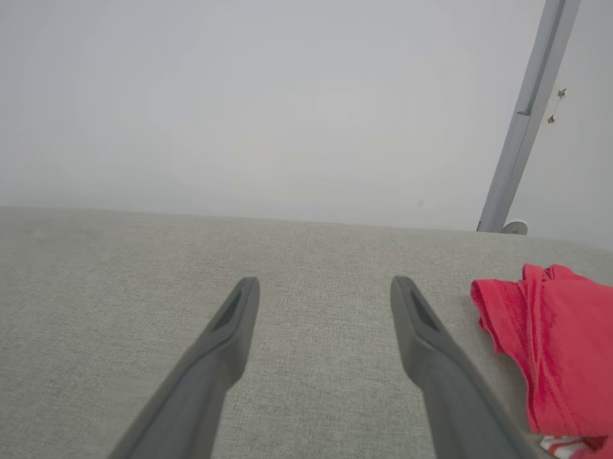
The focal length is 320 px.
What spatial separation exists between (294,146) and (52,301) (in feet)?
1.215

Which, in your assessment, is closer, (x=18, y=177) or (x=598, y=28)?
(x=598, y=28)

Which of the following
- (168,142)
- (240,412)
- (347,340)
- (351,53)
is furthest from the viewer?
(168,142)

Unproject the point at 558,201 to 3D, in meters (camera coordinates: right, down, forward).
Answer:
(0.447, -0.049, 0.552)

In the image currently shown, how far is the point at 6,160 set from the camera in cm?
60.7

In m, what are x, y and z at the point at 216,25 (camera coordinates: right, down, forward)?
(-0.122, -0.279, 0.439)

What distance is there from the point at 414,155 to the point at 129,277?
0.423 meters

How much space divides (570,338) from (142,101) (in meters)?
0.597

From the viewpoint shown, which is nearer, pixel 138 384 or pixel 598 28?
pixel 138 384

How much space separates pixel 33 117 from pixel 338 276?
607 millimetres

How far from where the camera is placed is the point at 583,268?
0.320 m

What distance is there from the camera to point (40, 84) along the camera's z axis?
0.517m

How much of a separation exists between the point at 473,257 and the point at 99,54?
0.581 m

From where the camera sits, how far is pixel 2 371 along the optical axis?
0.749ft

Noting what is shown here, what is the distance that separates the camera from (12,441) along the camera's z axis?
0.190m

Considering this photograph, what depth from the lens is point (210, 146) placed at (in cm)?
54.3

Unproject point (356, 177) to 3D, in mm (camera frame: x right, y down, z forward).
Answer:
(83, -87, 538)

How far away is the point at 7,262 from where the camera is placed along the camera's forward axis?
34.2 cm

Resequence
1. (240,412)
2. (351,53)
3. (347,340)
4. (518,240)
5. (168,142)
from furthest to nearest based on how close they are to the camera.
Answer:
1. (168,142)
2. (351,53)
3. (518,240)
4. (347,340)
5. (240,412)

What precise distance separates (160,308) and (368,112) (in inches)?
15.14

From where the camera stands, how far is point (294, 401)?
20.4 cm

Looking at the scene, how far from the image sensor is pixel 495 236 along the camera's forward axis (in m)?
0.372

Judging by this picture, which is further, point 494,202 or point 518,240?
point 494,202
